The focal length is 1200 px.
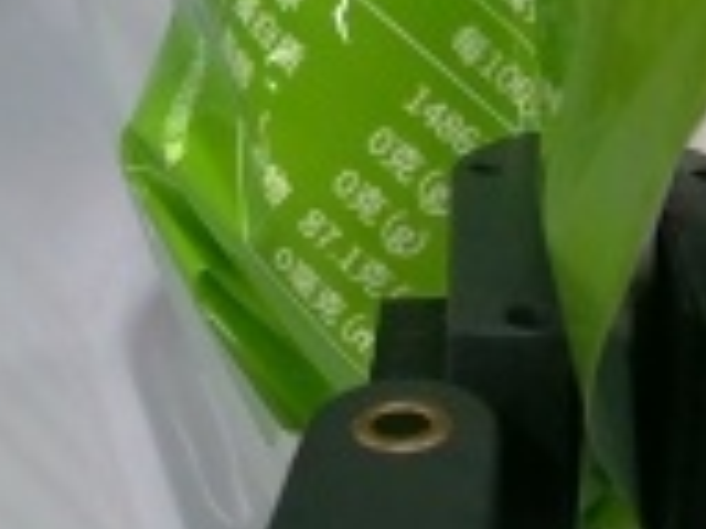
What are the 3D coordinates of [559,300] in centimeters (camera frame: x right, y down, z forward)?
(1.5, 0.3, 8.5)

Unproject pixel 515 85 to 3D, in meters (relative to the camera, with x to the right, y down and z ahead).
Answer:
(0.018, -0.019, 0.127)

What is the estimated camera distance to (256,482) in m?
0.190

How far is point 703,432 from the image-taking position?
0.076 metres

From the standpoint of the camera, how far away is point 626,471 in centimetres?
8.7

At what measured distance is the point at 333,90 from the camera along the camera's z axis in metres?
0.133

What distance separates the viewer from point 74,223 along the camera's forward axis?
221mm

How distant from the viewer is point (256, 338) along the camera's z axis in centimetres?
14.5

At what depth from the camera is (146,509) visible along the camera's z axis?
0.194 metres

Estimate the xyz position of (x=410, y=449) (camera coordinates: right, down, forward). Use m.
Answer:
(0.004, 0.011, 0.071)

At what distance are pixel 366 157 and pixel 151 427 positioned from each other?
3.44 inches

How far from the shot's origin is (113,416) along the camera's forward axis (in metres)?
0.208

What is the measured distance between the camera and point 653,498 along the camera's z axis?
3.39 inches
